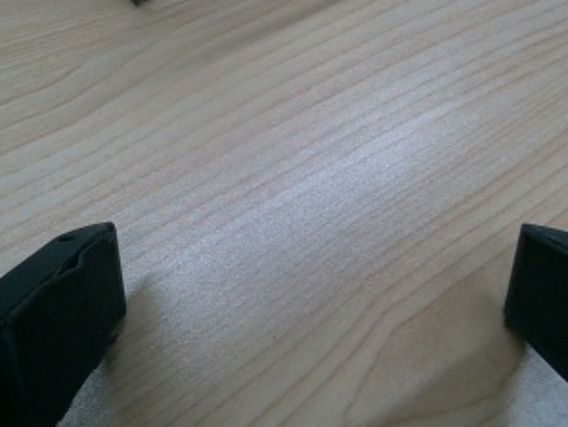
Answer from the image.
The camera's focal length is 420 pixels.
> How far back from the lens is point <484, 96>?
Approximately 0.131 m.
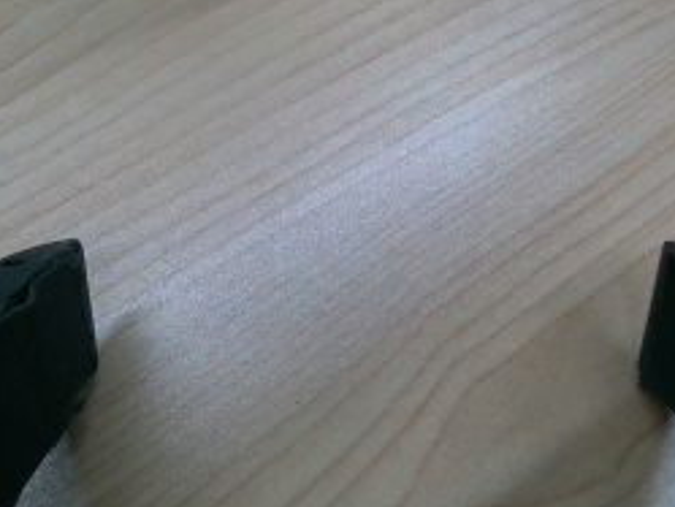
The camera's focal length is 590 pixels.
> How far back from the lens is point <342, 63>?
Approximately 0.127 m.
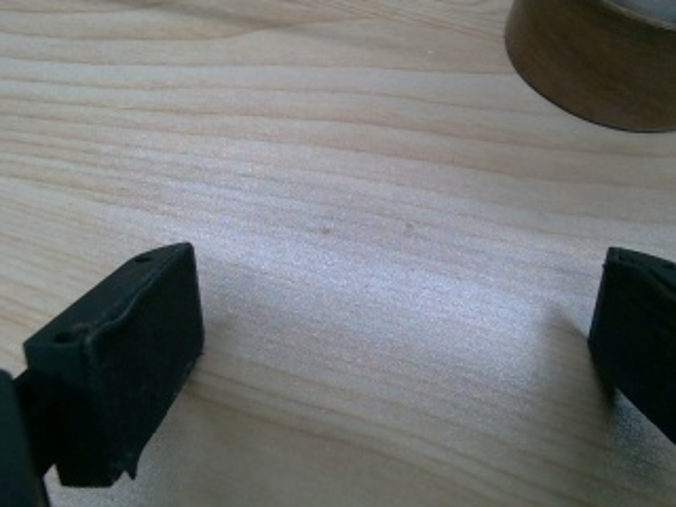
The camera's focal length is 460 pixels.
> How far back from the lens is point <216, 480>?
Approximately 0.090 m.
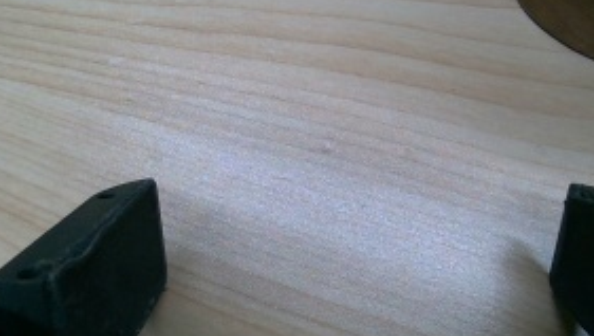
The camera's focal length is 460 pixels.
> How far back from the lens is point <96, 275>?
Approximately 0.068 m.
